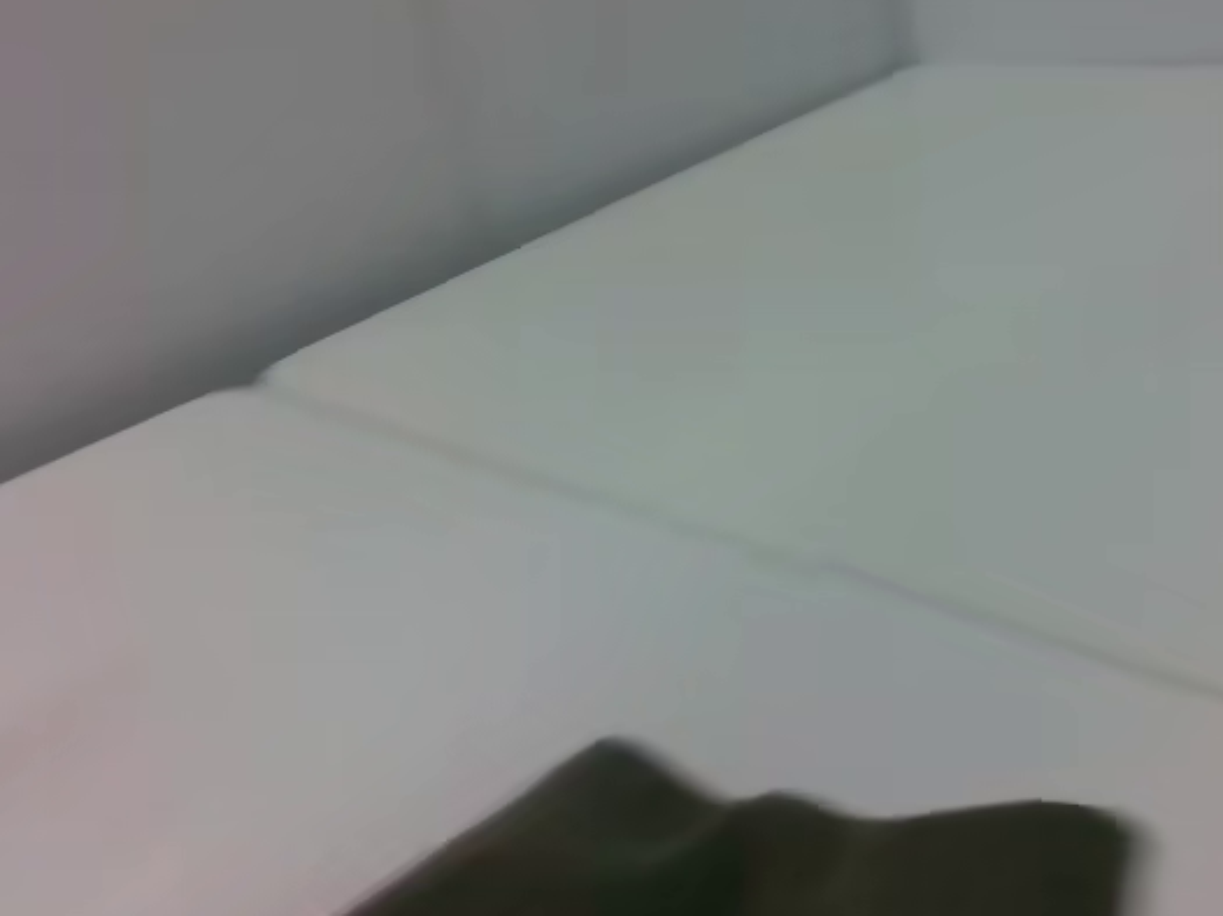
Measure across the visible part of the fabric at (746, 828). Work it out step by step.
Actual span ~ 16.7 cm
Edge pixels: (477, 828), (1126, 828)
Span in the image = 1126 - 477 = 649 px
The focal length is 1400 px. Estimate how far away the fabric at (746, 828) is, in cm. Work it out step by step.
Depth = focal length * actual span / span in the image = 1400 * 16.7 / 649 = 36.0 cm
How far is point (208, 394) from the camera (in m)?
0.790
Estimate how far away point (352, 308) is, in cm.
84.4
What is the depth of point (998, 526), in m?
0.479
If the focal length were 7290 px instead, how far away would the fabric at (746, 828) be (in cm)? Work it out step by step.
Depth = focal length * actual span / span in the image = 7290 * 16.7 / 649 = 187.6 cm
